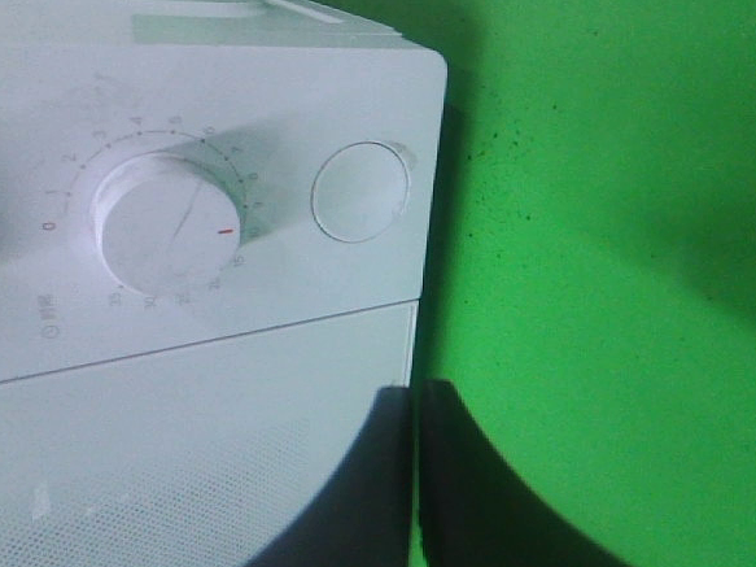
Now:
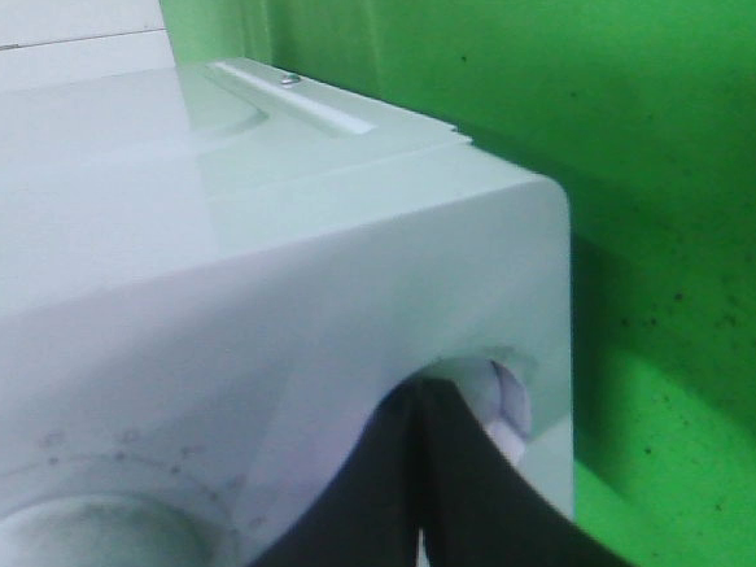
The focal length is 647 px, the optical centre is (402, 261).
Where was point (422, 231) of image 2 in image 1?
[370, 65]
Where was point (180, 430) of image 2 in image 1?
[234, 136]
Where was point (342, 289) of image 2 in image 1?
[325, 85]
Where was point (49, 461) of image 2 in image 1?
[171, 131]
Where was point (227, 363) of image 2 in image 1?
[263, 107]
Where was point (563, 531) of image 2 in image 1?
on the gripper
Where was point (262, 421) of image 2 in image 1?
[273, 145]
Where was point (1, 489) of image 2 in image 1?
[145, 140]
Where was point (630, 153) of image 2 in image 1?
[484, 55]
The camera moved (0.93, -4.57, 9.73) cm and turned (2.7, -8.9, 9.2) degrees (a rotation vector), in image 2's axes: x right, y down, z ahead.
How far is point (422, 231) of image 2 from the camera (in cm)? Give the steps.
Same point in image 1: (370, 65)
Lens distortion: small
With the camera's turn undone = (370, 65) rotated by (-2.7, 8.9, -9.2) degrees = (442, 97)
Disparity in y = 97 - 231 = -134 px
Pixels from centre = 97 - 261 = -164 px
Depth = (focal length × move down - pixels from centre × move ahead) / disparity = (647 × (-4.57) - (-164) × 9.73) / (-134) = (-2956.79 - (-1595.72)) / (-134) = -1361.07 / (-134) = 10.2 cm
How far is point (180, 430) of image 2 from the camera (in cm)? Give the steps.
Same point in image 1: (234, 136)
Lens distortion: small
With the camera's turn undone = (234, 136) rotated by (-2.7, 8.9, -9.2) degrees = (324, 190)
Disparity in y = 190 - 430 = -240 px
Pixels from centre = 190 - 261 = -71 px
Depth = (focal length × move down - pixels from centre × move ahead) / disparity = (647 × (-4.57) - (-71) × 9.73) / (-240) = (-2956.79 - (-690.83)) / (-240) = -2265.96 / (-240) = 9.4 cm
